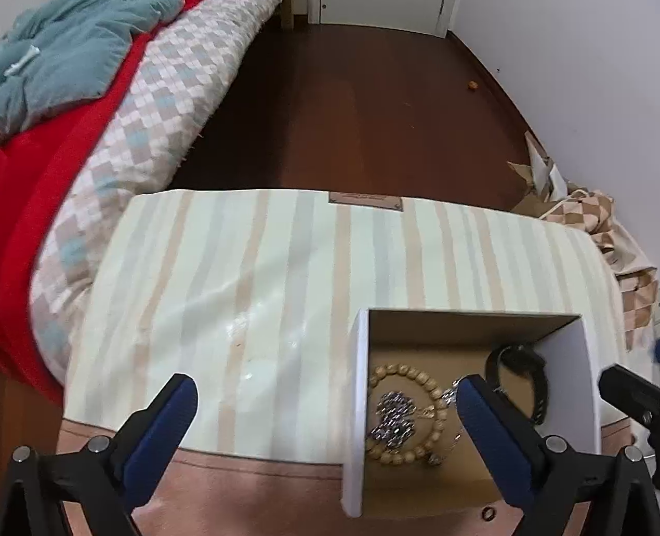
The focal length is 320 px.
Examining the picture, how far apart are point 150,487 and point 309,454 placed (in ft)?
0.509

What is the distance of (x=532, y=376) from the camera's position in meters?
0.218

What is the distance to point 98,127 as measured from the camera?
31.1 cm

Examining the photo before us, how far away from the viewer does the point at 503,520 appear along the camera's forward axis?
16.7 centimetres

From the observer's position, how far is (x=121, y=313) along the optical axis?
0.769 feet

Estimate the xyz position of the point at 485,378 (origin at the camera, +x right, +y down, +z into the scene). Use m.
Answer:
(0.126, 0.087, 0.224)

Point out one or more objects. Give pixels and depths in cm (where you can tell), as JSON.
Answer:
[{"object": "small dark ring", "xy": [488, 513]}, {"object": "checkered cloth", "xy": [602, 228]}, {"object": "wooden bead bracelet", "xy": [401, 374]}, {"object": "striped cloth table", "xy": [243, 273], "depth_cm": 26.0}, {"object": "black watch", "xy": [525, 362], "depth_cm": 21.2}, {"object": "red cover", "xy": [11, 200]}]

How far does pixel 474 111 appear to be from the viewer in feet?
3.897

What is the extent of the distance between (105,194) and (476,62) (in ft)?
6.150

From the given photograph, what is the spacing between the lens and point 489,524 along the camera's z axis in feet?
0.544

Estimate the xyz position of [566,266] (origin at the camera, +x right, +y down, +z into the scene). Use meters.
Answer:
(0.262, -0.005, 0.282)

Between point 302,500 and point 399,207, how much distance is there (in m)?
0.269

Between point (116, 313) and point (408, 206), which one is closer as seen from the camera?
point (116, 313)

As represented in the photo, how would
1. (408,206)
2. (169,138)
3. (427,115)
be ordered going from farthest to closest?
(427,115)
(169,138)
(408,206)

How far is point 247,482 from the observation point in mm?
182

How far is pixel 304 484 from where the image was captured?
7.27 inches

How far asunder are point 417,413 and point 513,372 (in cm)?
9.6

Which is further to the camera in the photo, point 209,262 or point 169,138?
point 169,138
